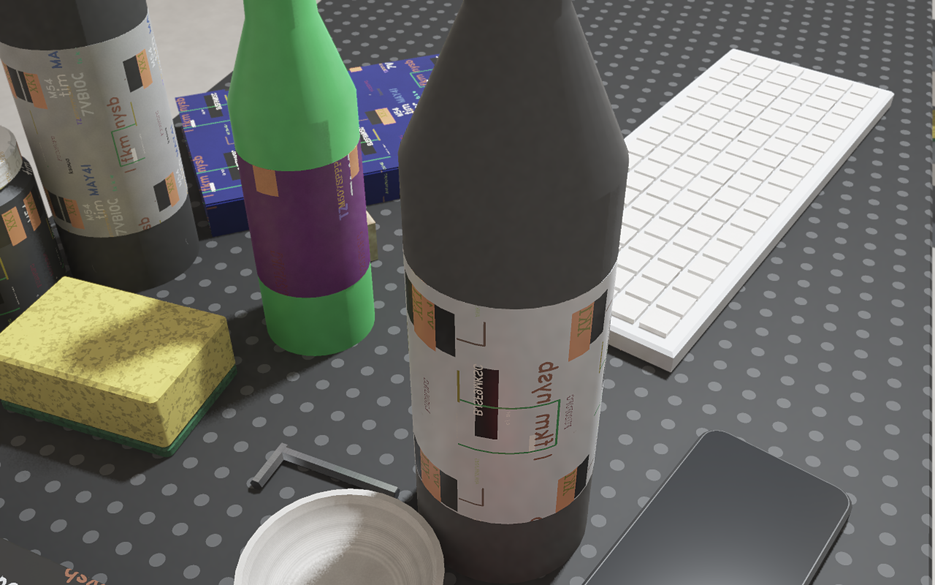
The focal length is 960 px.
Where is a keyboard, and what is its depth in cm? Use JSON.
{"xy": [724, 191], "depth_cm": 60.7}
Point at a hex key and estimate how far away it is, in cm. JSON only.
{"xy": [321, 469], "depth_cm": 44.8}
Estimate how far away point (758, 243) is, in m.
0.57
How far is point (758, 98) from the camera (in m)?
0.70
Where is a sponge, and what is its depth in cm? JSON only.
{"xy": [115, 365], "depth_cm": 45.2}
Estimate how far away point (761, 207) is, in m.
0.59
